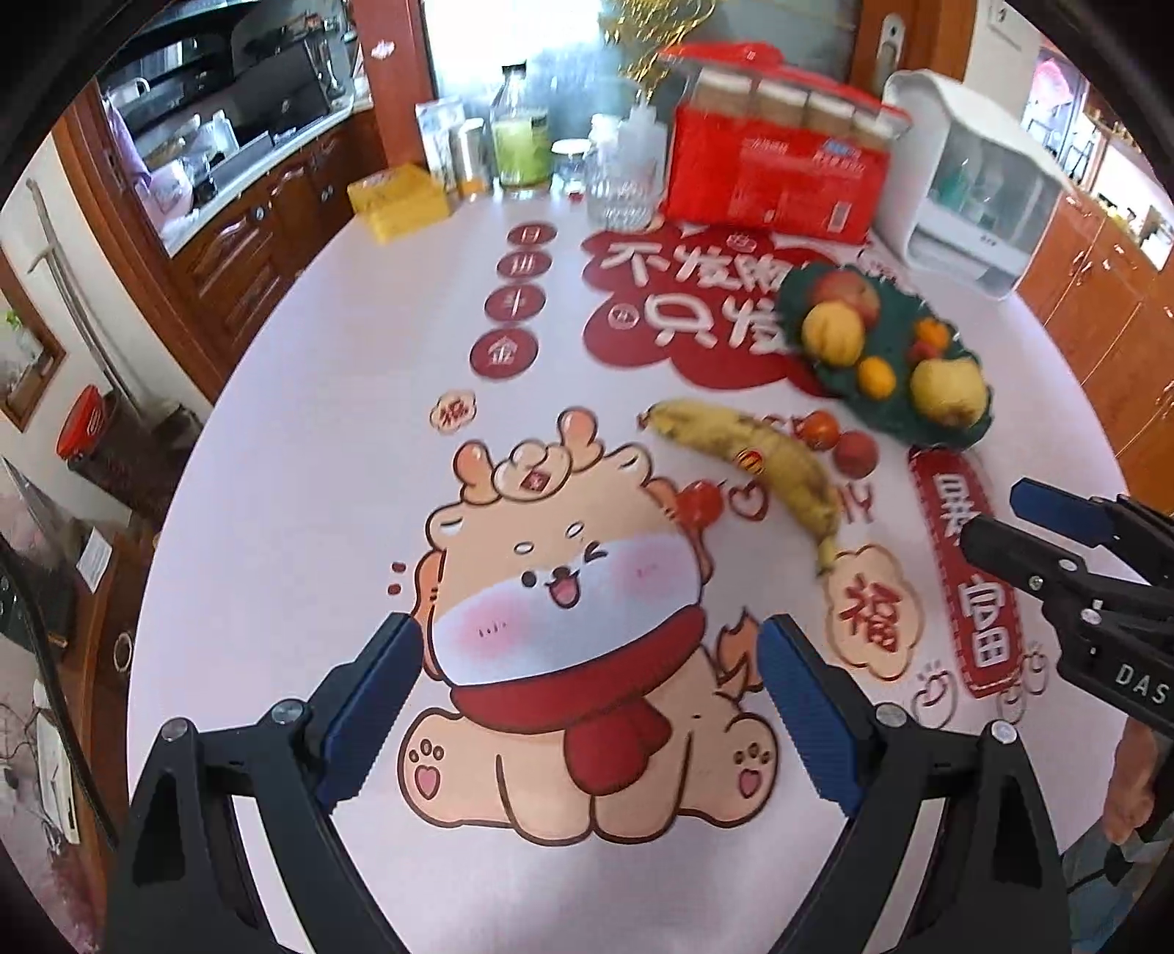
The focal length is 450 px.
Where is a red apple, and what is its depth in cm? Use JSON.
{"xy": [845, 286], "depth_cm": 30.8}
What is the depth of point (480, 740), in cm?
21.0
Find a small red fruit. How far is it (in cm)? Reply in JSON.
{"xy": [858, 455], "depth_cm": 26.3}
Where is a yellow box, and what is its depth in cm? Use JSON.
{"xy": [401, 200], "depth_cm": 42.8}
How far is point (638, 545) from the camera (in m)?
0.26
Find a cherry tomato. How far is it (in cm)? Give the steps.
Location: (703, 501)
Opposite edges: (679, 519), (721, 490)
Span in the image = sqrt((721 - 679)**2 + (519 - 490)**2) = 51 px
Physical span ~ 3.1 cm
Depth = focal length * physical span / span in the image = 450 * 3.1 / 51 = 27.4 cm
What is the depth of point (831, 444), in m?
0.28
